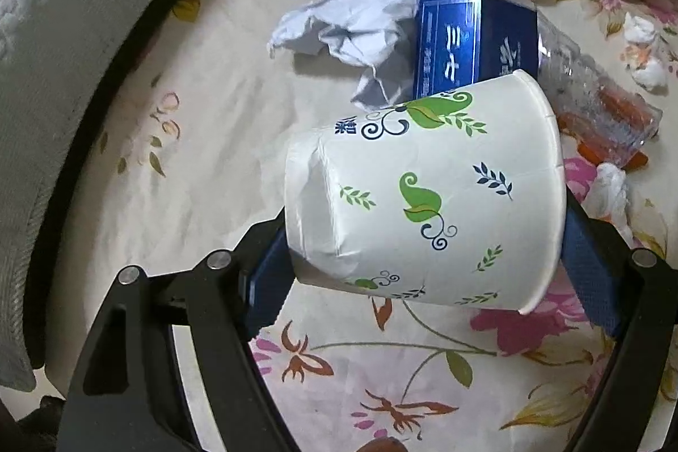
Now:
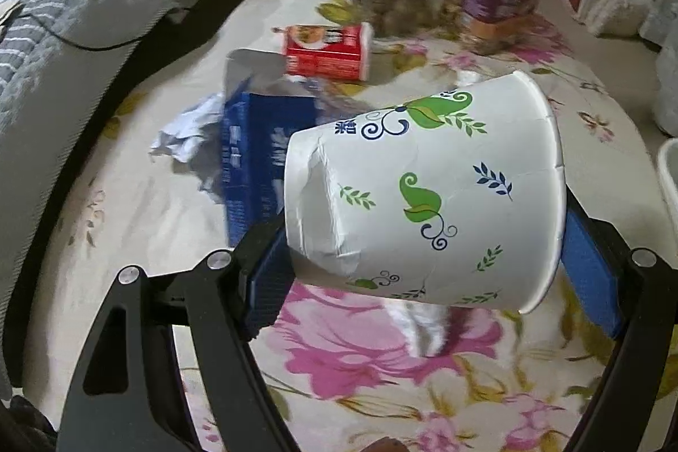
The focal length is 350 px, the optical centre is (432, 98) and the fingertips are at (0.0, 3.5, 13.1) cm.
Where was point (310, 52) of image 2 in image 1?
out of view
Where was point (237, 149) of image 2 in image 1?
[442, 55]
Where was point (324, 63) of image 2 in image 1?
out of view
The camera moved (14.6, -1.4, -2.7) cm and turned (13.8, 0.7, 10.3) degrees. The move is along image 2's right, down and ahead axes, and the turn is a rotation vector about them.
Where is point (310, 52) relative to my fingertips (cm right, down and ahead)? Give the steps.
Match in image 1: out of view, so can't triangulate
Depth ≈ 32.8 cm
Right of the camera ≈ -12.0 cm
Down from the camera ≈ -4.5 cm
Offset = (right, down, depth) - fingertips = (-12.0, -4.5, 32.8) - (0.0, 3.5, 13.1) = (-12.0, -8.0, 19.7) cm
Is that point where the fingertips would close? no
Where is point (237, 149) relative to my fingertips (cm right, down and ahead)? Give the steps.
Match in image 1: (442, 55)
Lens distortion: too large to triangulate
Depth ≈ 21.4 cm
Right of the camera ≈ -13.6 cm
Down from the camera ≈ 3.5 cm
Offset = (right, down, depth) - fingertips = (-13.6, 3.5, 21.4) - (0.0, 3.5, 13.1) = (-13.6, 0.0, 8.3) cm
Is that point where the fingertips would close? no
